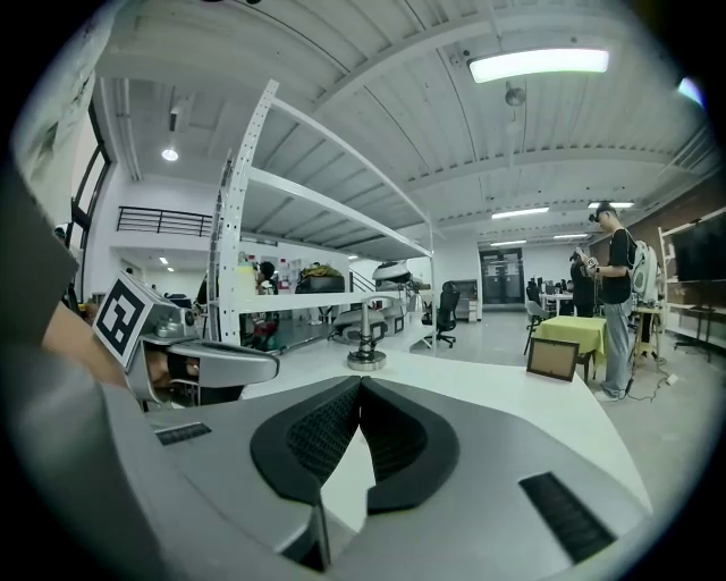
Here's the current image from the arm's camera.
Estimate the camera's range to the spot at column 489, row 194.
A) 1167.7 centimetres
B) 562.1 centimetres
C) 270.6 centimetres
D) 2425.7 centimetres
C)
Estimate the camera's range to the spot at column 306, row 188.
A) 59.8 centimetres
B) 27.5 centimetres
A)
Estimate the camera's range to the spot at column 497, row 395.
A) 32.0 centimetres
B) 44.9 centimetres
A)
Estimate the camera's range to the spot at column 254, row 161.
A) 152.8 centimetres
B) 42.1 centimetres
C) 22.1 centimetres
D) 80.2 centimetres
D)
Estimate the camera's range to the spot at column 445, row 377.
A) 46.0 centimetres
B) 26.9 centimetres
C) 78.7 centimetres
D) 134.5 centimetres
A)
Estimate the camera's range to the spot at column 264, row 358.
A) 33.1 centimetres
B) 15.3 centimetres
B)
